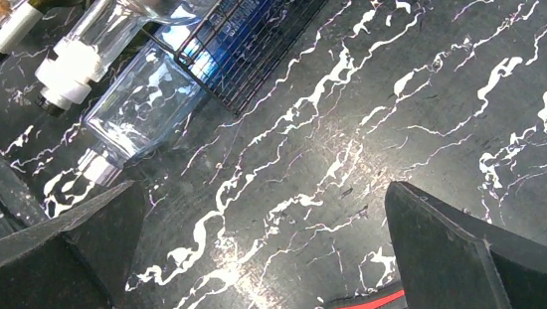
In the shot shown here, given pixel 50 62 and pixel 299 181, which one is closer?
pixel 50 62

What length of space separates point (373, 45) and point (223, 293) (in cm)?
27.1

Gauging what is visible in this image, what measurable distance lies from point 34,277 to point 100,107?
0.30 metres

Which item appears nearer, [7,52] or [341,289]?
[341,289]

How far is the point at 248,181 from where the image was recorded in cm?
40.9

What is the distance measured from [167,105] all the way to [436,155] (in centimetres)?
23.8

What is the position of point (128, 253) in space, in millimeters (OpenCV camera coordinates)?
(-45, 31, 134)

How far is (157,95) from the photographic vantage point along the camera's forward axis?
358mm

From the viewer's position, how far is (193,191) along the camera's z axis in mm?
417

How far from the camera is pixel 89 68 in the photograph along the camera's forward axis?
27.0 cm

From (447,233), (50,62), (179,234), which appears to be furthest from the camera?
(179,234)

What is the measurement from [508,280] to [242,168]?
1.129ft

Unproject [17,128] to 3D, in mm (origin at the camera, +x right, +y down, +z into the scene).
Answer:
(-277, -28, 460)

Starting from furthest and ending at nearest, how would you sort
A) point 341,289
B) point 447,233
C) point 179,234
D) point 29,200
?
point 29,200 > point 179,234 > point 341,289 > point 447,233

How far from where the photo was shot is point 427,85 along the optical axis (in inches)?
15.54

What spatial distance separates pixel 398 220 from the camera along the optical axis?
0.14 meters

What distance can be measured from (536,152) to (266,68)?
25.4cm

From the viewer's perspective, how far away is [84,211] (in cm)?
11.1

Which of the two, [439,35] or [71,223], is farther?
[439,35]

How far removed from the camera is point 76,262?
0.320ft

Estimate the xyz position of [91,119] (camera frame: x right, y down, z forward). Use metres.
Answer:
(-0.150, -0.029, 0.353)

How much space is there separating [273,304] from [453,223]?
0.31 meters

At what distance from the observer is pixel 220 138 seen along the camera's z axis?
0.42 m
